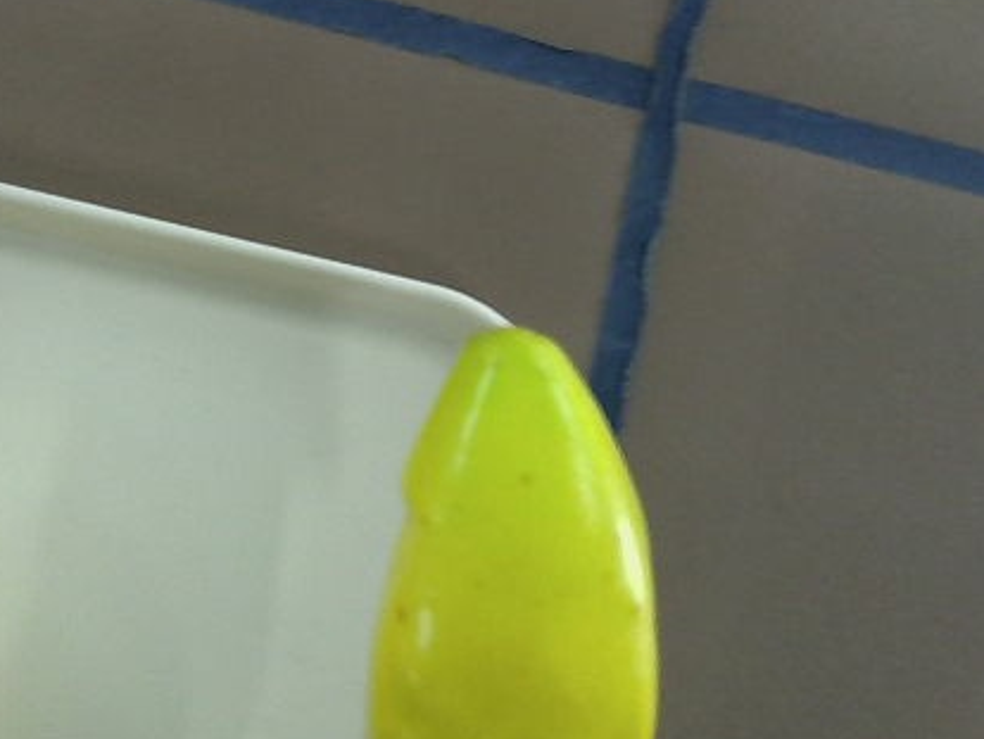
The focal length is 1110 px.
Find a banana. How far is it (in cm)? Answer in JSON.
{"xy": [514, 666], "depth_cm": 12.9}
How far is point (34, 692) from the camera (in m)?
0.224
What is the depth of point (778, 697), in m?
0.235
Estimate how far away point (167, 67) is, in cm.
23.9
